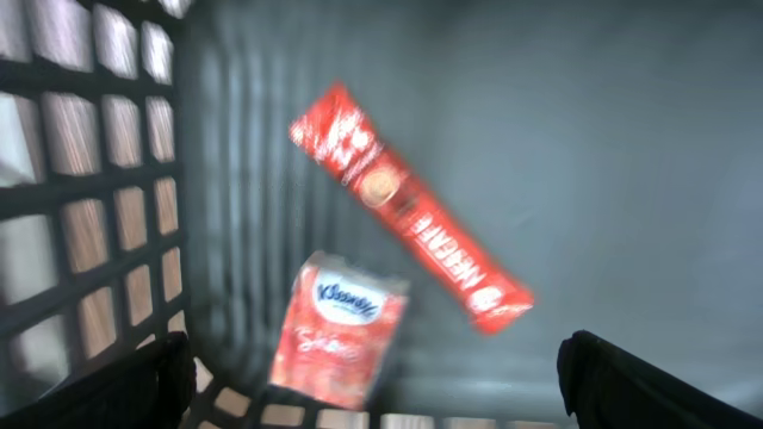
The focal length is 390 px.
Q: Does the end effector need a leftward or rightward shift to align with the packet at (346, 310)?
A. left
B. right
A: A.
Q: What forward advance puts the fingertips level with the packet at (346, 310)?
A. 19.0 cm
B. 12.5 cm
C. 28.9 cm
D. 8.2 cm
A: D.
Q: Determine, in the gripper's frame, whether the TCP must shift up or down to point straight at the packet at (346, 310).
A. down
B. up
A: A.
